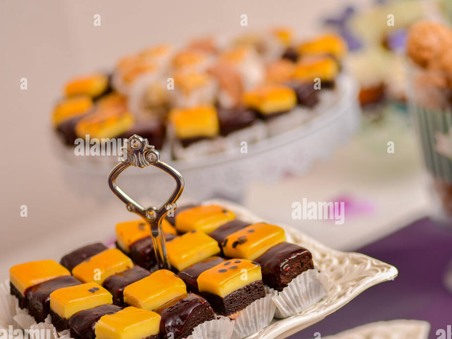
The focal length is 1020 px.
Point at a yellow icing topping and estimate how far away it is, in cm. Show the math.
Pixel: (127, 326)
Edges: (95, 332), (160, 320)
Size in the image = sqrt((160 - 95)^2 + (332 - 320)^2) = 66 px
Physical size ≈ 3.3 cm
Distance = focal length * physical size / size in the image = 1020 * 3.3 / 66 = 51.0 cm
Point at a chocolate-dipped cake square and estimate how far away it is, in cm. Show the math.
Pixel: (231, 285)
Edges: (199, 293), (262, 278)
Size in the image = sqrt((262 - 199)^2 + (293 - 278)^2) = 65 px
Physical size ≈ 3.3 cm
Distance = focal length * physical size / size in the image = 1020 * 3.3 / 65 = 51.8 cm
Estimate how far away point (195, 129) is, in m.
0.788
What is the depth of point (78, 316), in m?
0.514
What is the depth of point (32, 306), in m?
0.548
